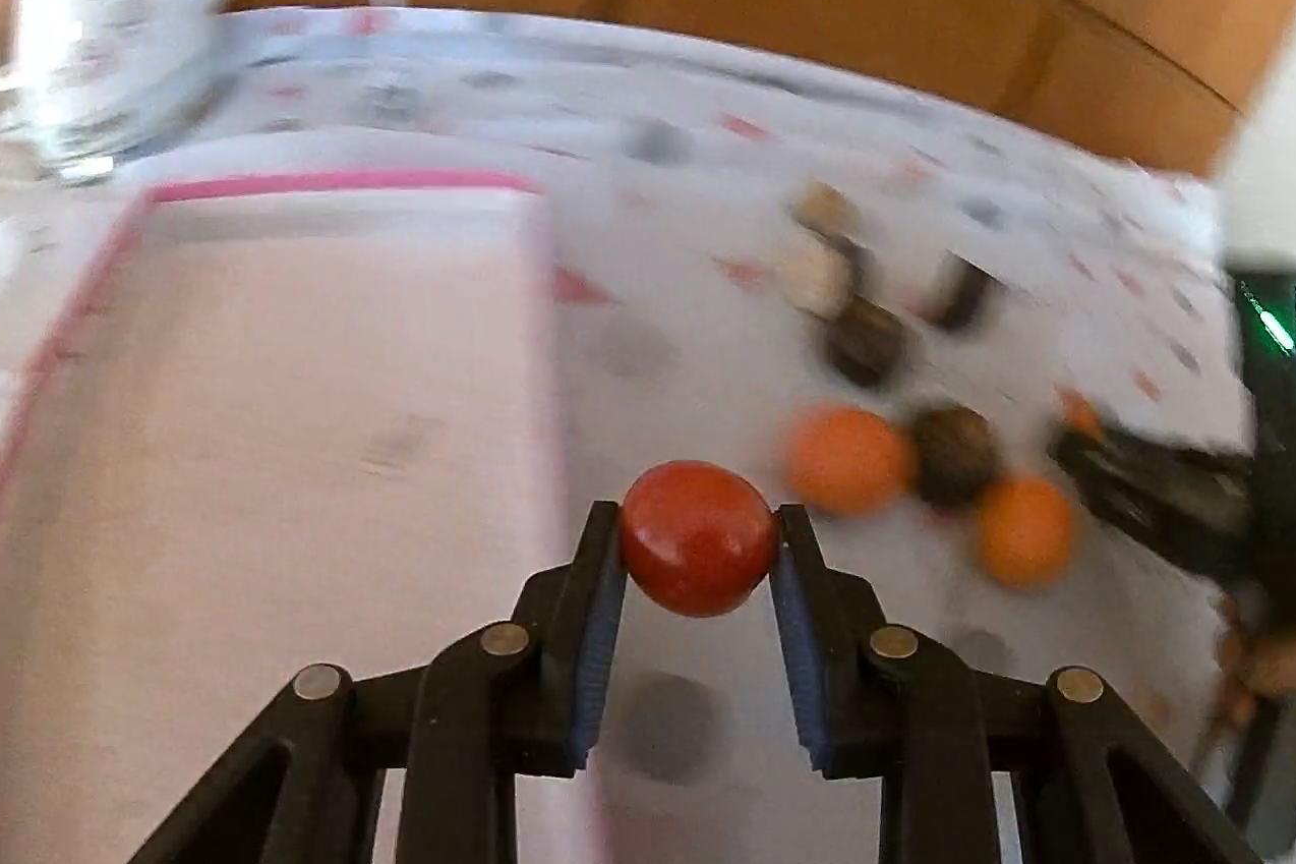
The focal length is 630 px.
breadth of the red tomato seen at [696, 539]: 3 centimetres.
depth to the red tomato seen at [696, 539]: 11 centimetres.
